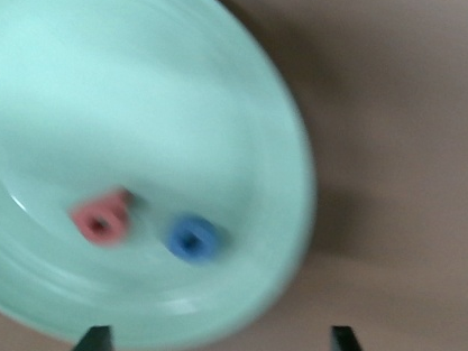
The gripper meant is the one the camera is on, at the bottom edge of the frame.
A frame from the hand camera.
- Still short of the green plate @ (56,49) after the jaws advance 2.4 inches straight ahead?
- no
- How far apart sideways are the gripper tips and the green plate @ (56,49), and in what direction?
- 72 millimetres to the left
